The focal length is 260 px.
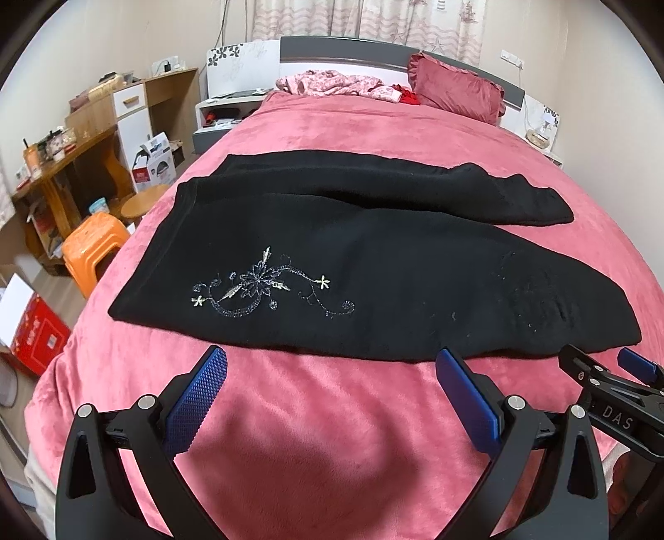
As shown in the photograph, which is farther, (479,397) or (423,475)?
(423,475)

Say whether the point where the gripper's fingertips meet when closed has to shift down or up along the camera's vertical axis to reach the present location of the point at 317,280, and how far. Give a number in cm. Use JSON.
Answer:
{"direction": "up", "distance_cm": 3.1}

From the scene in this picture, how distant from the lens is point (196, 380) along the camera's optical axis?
8.1 cm

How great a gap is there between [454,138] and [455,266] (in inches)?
27.47

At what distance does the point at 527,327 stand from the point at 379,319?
16.9 cm

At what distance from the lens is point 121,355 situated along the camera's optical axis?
17.5 cm

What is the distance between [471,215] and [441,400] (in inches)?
10.65

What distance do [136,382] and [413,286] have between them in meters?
0.277

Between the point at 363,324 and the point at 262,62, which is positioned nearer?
the point at 363,324

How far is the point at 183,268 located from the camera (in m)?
0.239

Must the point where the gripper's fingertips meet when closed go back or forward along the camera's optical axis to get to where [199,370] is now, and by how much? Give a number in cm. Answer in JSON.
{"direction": "back", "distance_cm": 4.5}

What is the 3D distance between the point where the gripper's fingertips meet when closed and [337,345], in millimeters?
74

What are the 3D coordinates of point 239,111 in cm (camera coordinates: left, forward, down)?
(64.5, 142.2, -114.0)

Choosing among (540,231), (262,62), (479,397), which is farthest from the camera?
(262,62)

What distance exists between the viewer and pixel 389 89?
113.2 centimetres

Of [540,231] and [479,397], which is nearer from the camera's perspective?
[479,397]

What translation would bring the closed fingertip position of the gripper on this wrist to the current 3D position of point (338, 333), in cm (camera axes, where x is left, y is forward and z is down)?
(-0.5, 7.6, 1.2)

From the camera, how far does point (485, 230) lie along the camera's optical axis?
0.304 meters

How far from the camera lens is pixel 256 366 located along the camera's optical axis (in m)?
0.190

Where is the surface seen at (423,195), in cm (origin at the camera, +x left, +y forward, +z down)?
(-12.4, 32.1, -11.0)

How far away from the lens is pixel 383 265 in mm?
255

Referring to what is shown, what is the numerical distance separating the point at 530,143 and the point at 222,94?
238.5 centimetres

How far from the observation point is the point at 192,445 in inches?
5.44

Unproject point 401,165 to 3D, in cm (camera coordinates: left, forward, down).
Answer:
(-12.2, 41.2, -19.5)

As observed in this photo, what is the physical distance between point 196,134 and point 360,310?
66.77 inches

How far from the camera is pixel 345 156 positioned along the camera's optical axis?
0.423 meters

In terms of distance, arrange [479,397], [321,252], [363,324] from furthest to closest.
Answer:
[321,252] → [363,324] → [479,397]
